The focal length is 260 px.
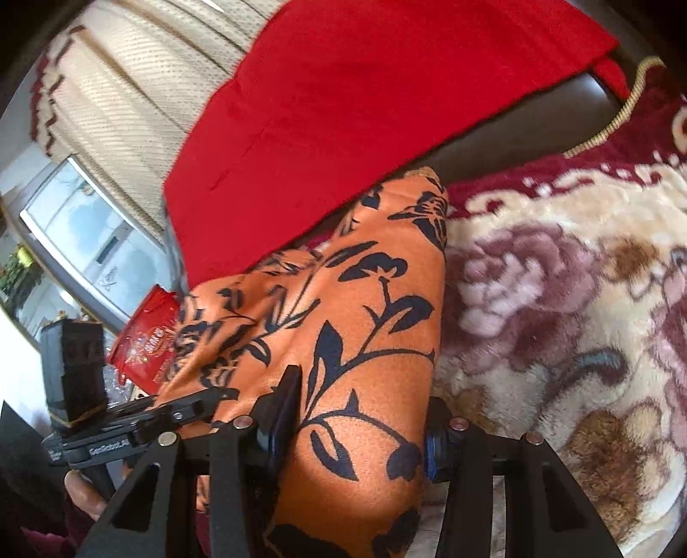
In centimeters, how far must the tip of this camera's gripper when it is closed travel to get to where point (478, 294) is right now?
10.8

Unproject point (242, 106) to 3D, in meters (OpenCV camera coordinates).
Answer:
(-0.247, -0.449, 0.474)

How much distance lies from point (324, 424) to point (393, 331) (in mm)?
41

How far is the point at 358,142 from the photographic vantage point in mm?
383

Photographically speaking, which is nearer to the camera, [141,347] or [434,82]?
[434,82]

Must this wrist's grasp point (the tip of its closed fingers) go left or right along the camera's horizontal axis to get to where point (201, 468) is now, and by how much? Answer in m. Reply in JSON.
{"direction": "left", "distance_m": 0.044}

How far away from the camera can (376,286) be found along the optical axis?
0.107m

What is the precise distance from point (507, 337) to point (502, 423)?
0.055 metres

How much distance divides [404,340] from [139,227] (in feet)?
4.992

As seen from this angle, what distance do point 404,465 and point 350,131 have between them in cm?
45.2

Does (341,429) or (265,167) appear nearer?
(341,429)

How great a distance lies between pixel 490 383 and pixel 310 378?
103 millimetres

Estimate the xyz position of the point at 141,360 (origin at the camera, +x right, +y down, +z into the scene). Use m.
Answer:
(-0.600, 0.194, 0.583)

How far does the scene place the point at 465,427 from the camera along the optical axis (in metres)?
0.071

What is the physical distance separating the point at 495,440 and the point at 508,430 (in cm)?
5.1

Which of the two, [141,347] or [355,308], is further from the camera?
[141,347]

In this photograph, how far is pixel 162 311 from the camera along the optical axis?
66.4cm

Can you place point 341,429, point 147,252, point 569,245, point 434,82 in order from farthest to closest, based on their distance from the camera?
point 147,252 → point 434,82 → point 569,245 → point 341,429

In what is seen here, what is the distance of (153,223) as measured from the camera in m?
1.085

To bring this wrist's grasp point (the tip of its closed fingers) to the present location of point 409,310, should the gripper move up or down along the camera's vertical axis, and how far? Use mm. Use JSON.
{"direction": "up", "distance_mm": 30}

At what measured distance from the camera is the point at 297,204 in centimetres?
49.8

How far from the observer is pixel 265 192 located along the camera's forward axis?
531 mm

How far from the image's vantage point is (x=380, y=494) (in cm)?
6.0

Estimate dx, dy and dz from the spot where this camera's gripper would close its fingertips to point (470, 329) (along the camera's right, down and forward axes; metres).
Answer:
(0.080, -0.014, 0.028)

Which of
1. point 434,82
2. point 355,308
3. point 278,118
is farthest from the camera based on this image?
point 278,118

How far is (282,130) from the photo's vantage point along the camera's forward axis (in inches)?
17.72

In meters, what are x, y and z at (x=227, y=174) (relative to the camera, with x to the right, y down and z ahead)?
(-0.302, -0.306, 0.573)
